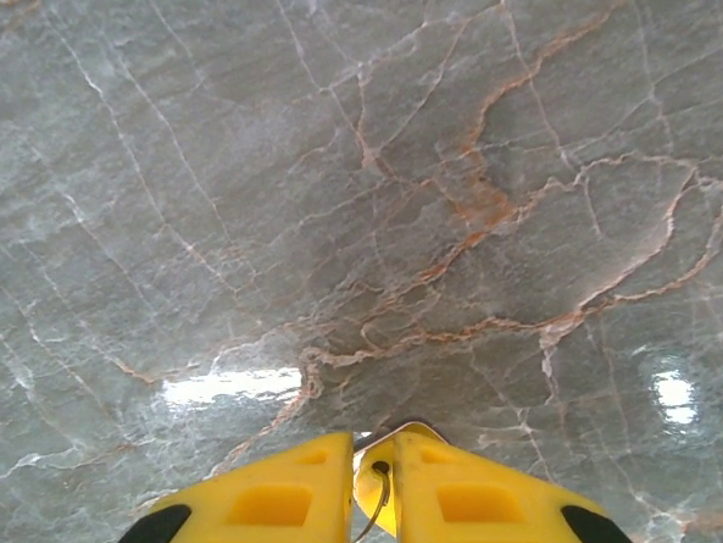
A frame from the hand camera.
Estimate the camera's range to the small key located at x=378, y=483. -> 100 mm
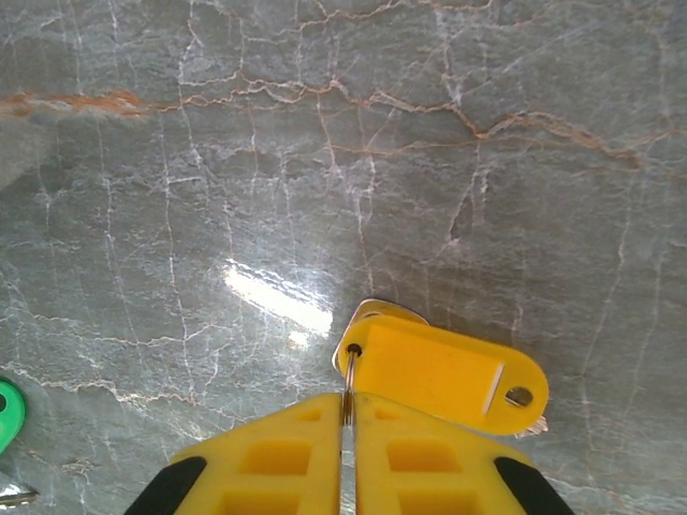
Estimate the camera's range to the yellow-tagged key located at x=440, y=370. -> 93 mm
